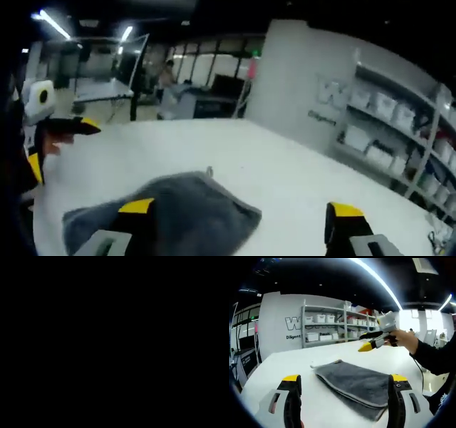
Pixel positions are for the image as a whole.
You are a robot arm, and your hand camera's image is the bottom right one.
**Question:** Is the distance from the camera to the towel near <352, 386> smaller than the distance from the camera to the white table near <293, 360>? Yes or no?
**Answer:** yes

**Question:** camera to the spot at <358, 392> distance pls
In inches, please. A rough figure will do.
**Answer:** The spot at <358, 392> sits about 7 inches away.

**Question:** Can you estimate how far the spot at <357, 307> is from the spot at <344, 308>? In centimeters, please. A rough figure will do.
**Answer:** It comes to 187 centimeters.

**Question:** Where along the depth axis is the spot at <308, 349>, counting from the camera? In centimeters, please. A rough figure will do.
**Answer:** It's 87 centimeters away.

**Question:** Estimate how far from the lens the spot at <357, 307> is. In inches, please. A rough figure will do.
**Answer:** Roughly 162 inches.

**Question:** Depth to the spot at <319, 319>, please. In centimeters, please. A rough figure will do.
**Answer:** I'd say 212 centimeters.

